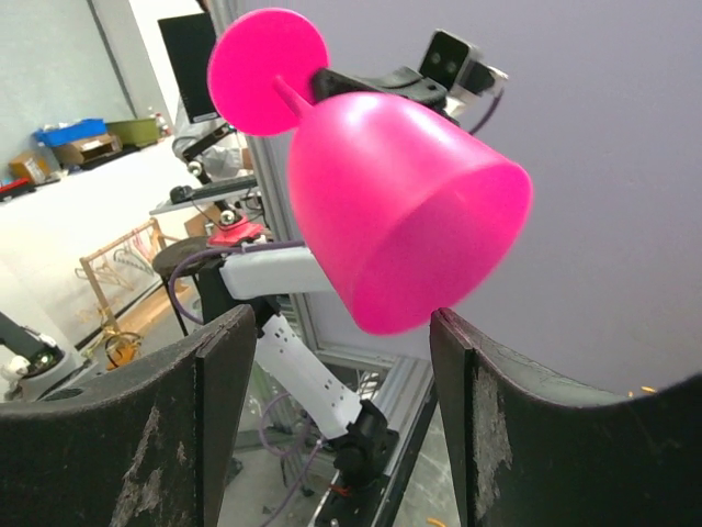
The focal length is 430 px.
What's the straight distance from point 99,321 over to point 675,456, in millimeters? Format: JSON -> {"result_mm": 2997}
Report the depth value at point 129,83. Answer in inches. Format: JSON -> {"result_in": 120.0}
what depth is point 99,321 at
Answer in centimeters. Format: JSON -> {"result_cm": 256.0}
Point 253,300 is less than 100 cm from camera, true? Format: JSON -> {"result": true}
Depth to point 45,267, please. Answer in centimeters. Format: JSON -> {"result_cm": 229.9}
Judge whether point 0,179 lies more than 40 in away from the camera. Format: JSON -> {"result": true}
